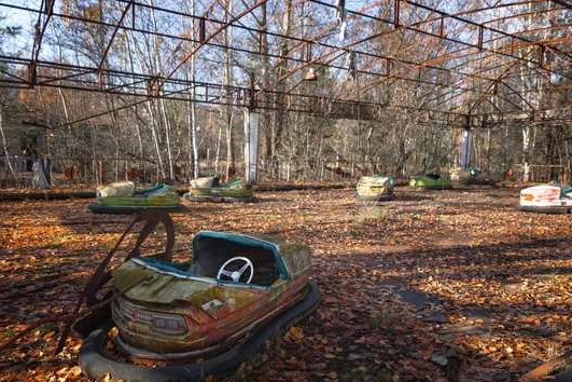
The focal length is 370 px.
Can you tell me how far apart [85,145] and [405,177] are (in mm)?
15265

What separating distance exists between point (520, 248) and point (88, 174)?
15064mm

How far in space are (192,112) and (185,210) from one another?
720 cm

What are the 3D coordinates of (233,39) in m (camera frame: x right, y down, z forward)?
(-2.29, -6.56, 16.40)

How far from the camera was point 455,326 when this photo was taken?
124 inches

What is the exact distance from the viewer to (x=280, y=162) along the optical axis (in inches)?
674

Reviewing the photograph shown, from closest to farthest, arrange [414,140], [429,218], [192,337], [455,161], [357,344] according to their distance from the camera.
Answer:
[192,337]
[357,344]
[429,218]
[414,140]
[455,161]

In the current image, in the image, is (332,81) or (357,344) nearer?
(357,344)

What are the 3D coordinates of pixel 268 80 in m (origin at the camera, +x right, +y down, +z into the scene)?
(-0.86, -5.55, 18.94)

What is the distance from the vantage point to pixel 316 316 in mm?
3213

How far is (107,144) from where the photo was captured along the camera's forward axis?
19764 mm

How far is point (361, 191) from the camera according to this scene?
37.8 ft

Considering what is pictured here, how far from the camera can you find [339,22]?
6.76 metres

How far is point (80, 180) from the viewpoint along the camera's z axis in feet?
46.5

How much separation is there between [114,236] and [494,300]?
5301mm

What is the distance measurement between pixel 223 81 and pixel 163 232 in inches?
529

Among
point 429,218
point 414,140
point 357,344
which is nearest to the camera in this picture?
point 357,344

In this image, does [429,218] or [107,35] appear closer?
[429,218]

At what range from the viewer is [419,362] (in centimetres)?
259

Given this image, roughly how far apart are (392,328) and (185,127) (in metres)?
23.7

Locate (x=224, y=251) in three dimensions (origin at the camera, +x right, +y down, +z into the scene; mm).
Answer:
(-518, 514, 3161)

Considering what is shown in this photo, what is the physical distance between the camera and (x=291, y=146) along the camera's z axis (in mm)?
18508

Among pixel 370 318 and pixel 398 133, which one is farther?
pixel 398 133
